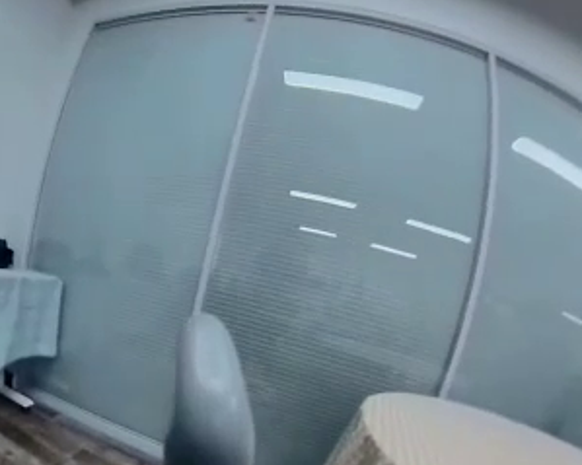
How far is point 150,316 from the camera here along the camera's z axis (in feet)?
3.831

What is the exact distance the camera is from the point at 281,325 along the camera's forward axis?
3.768 feet

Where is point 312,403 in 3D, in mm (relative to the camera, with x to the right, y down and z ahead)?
(118, 677, 1075)

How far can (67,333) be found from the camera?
115.3 cm

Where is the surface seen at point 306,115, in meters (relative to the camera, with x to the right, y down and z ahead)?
(0.077, -0.503, 1.343)

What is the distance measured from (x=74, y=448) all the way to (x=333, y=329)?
1.300m

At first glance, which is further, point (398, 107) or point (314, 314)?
point (398, 107)

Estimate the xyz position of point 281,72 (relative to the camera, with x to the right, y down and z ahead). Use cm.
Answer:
(-1.8, -73.6, 139.7)

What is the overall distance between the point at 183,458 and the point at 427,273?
4.181 feet

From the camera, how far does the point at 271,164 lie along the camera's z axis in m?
1.296

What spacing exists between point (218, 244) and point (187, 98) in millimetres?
741

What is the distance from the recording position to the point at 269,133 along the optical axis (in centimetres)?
132.9

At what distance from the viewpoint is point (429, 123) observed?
1333 millimetres

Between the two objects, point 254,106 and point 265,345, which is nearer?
point 265,345

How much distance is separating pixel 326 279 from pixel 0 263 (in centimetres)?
152.0

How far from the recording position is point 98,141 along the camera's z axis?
136.7cm

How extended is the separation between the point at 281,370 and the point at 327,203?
0.703 meters

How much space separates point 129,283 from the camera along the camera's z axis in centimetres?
120.2

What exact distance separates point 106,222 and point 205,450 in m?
1.489

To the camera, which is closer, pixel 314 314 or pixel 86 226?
pixel 314 314

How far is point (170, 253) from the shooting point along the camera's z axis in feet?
4.020
